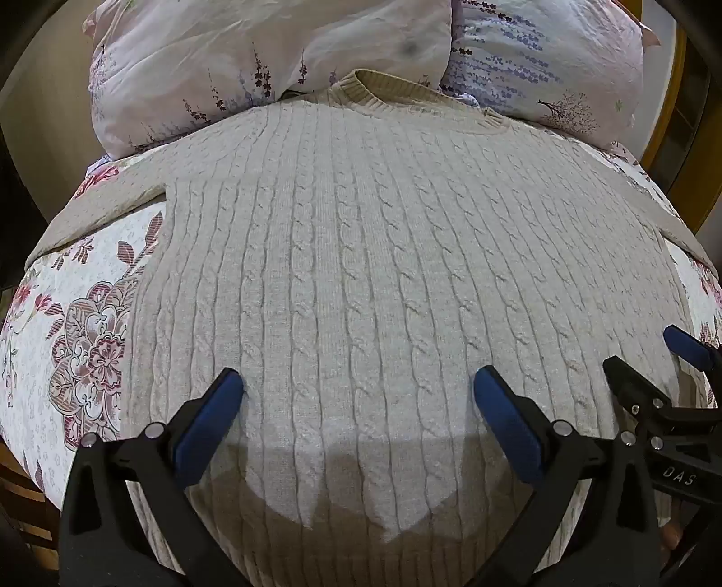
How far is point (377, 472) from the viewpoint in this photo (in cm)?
10.8

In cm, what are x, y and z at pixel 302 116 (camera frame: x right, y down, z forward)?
(-7.5, -21.6, 28.7)

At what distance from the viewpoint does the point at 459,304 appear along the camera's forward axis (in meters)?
0.153

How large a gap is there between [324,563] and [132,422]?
108mm

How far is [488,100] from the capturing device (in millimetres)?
328

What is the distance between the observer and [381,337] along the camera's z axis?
0.141m

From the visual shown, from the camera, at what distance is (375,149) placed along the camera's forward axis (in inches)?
9.56

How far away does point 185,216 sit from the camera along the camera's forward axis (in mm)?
190

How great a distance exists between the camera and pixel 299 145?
0.247 meters

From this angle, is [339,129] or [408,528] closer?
[408,528]

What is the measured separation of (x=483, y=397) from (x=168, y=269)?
187 millimetres

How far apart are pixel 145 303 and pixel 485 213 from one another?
23.0cm

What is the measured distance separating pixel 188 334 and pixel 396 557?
14.3 centimetres

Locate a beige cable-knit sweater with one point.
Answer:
(361, 280)

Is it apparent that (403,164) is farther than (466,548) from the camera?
Yes

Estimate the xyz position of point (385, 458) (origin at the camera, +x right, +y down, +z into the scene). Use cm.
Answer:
(0.7, 6.0, 11.1)

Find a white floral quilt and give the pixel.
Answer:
(67, 325)

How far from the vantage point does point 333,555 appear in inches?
3.51

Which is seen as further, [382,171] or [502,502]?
[382,171]
